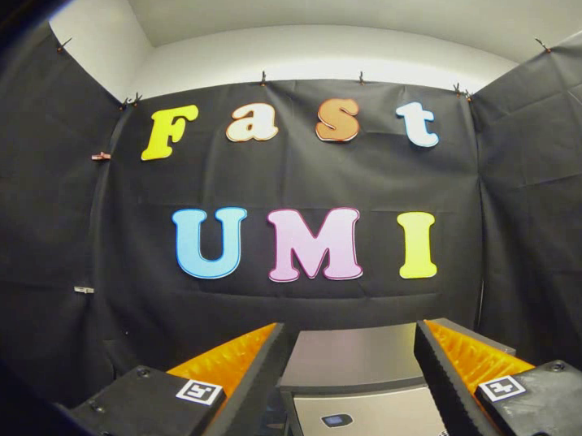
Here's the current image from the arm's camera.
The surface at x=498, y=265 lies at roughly 32.6 inches from the camera.
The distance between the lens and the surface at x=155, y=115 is 50.3 inches.
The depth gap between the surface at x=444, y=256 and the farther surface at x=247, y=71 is 22.0 inches.
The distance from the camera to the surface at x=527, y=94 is 26.7 inches.
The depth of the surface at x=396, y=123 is 43.9 inches.
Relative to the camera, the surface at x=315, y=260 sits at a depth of 39.7 inches.
